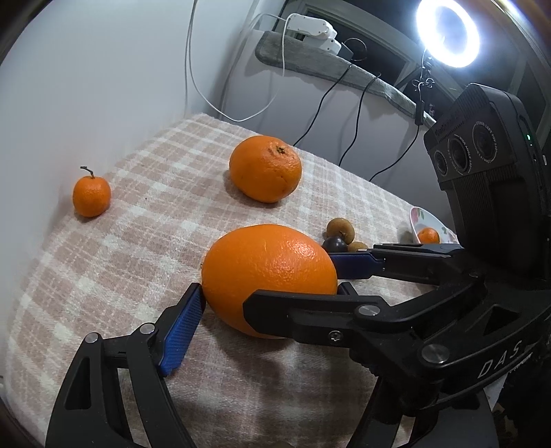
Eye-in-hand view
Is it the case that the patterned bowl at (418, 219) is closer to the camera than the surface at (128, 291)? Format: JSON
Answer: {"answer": false}
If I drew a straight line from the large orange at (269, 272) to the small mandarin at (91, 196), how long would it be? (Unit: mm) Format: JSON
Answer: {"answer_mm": 148}
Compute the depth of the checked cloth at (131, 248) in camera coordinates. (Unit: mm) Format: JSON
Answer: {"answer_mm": 128}
